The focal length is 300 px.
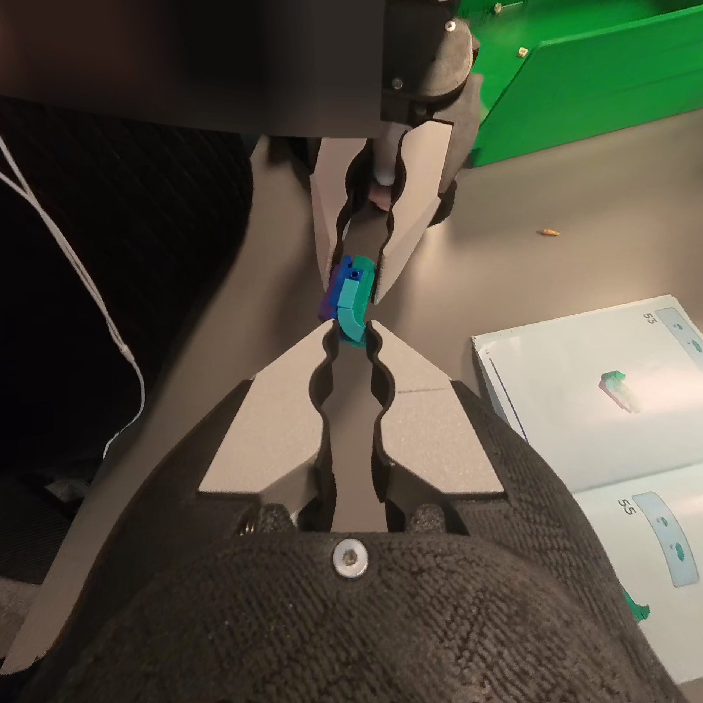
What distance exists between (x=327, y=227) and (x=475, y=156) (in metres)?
0.20

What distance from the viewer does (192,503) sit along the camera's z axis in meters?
0.06

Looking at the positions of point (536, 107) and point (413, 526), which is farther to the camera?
point (536, 107)

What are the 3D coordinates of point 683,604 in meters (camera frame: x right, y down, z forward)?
(0.209, 0.159, 0.189)

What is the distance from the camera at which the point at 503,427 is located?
3.12 inches

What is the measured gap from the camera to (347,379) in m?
0.24

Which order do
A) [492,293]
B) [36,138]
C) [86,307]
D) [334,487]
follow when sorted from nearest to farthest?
[36,138] → [86,307] → [334,487] → [492,293]

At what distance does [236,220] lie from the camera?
254mm

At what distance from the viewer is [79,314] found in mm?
169

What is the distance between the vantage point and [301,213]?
27.5 cm

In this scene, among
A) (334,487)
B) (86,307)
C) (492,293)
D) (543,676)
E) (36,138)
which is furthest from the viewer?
(492,293)

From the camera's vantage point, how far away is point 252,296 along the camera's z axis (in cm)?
25.7

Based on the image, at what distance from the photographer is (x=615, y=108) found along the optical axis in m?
0.25

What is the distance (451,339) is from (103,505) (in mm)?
291

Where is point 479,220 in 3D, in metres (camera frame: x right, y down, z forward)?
(0.115, -0.117, 0.268)

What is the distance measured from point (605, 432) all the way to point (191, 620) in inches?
10.23

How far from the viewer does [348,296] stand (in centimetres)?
15.6

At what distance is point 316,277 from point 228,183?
0.322 feet

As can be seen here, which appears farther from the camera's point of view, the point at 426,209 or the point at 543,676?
the point at 426,209

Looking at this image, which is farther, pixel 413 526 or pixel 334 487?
pixel 334 487

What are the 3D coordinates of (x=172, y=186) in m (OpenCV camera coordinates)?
(-0.117, -0.108, 0.197)

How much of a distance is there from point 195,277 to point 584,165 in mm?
362

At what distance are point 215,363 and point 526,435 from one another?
240 mm
